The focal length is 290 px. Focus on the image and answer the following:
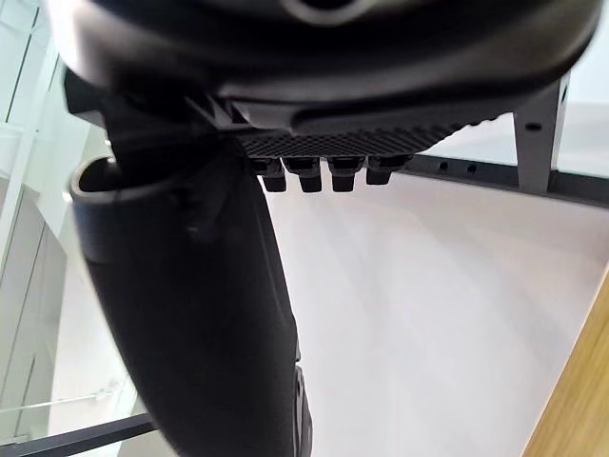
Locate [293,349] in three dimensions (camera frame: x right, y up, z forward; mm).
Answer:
(-5, -33, 80)

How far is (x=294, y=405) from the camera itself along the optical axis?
0.080 m

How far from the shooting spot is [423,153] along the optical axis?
1.059 ft

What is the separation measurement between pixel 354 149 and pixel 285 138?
22 mm

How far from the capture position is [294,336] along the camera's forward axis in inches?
3.17

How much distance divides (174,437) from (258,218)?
50mm

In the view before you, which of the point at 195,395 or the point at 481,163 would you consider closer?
the point at 195,395

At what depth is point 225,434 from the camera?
0.064 m

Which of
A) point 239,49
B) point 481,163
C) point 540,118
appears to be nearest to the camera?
point 239,49

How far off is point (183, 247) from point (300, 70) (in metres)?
0.036

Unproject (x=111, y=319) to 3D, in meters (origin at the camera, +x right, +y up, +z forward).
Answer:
(-0.037, -0.016, 0.054)

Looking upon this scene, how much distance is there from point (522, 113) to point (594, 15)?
0.102m

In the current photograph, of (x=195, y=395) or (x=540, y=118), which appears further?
(x=540, y=118)

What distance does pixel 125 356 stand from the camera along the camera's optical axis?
56 millimetres

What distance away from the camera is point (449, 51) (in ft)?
0.148

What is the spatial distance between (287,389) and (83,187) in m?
0.065

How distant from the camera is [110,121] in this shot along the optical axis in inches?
1.91

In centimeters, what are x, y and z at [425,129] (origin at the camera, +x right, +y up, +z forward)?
(2.6, 2.3, 6.4)

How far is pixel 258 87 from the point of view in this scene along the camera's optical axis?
4.9 cm

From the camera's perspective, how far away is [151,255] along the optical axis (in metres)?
0.049

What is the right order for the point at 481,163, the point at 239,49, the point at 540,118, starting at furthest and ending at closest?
the point at 481,163, the point at 540,118, the point at 239,49
